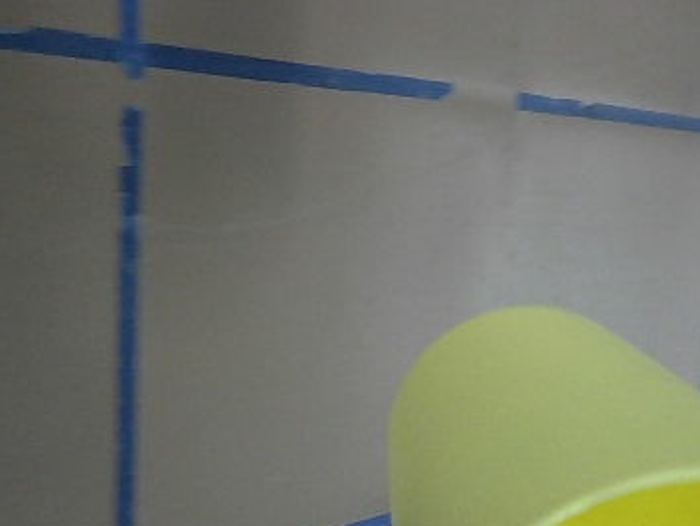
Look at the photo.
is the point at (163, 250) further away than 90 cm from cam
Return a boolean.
False
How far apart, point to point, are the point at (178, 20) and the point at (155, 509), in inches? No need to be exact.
About 9 in
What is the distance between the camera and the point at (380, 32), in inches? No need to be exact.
About 18 in
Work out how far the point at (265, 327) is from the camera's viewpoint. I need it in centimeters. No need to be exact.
About 44 cm
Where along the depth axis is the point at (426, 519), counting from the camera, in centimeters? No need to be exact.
About 14 cm
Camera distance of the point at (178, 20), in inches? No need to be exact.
About 15 in
